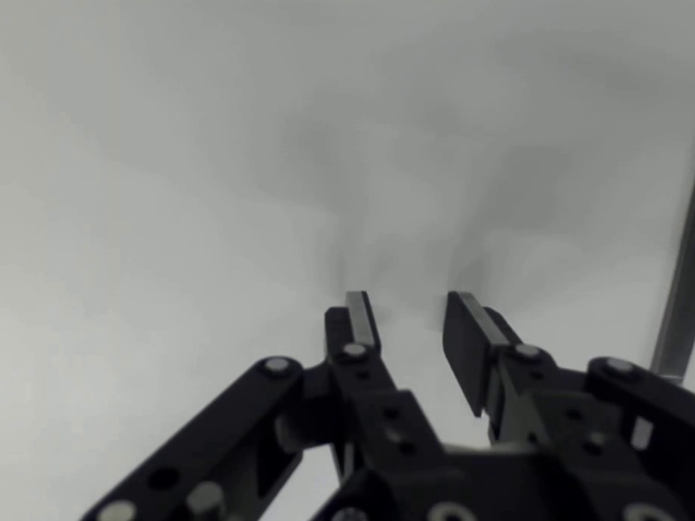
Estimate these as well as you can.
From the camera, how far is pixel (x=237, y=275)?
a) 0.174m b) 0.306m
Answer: a) 0.174m
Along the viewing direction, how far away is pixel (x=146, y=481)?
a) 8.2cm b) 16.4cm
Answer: a) 8.2cm
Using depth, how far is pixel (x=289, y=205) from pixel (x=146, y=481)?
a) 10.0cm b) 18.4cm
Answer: a) 10.0cm
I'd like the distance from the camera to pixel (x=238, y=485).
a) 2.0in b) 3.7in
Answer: b) 3.7in
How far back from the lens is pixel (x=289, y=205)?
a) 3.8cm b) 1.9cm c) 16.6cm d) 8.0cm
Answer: c) 16.6cm
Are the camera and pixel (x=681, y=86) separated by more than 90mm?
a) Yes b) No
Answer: a) Yes
